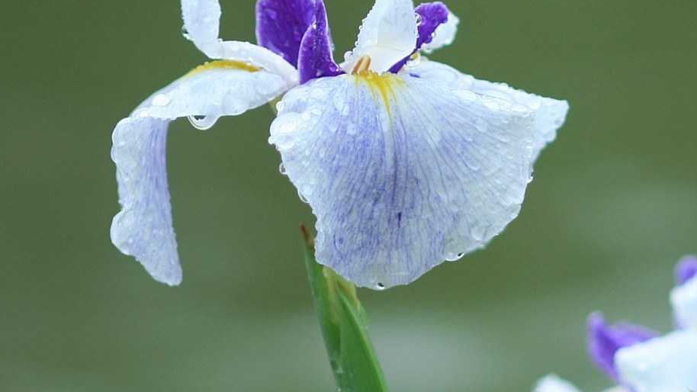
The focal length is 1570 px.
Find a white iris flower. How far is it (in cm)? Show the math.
Position in the image: (345, 136)
Edge pixels: (120, 123), (551, 140)
Apparent size = √((551 − 120)² + (140 − 123)²) = 431 px
Real size ≈ 11.4 cm
Distance from the camera = focal length × real size ÷ apparent size = 1570 × 11.4 ÷ 431 = 41.5 cm
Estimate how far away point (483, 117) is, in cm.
41.6
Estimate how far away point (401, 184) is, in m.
0.406
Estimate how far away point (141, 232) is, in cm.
44.6
